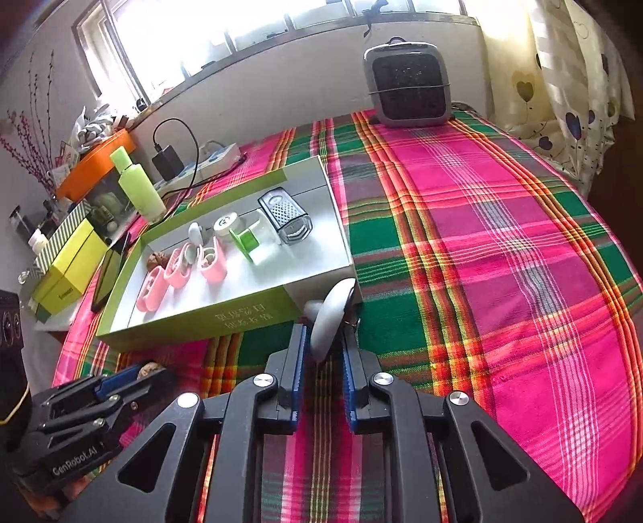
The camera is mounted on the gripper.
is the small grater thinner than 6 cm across yes
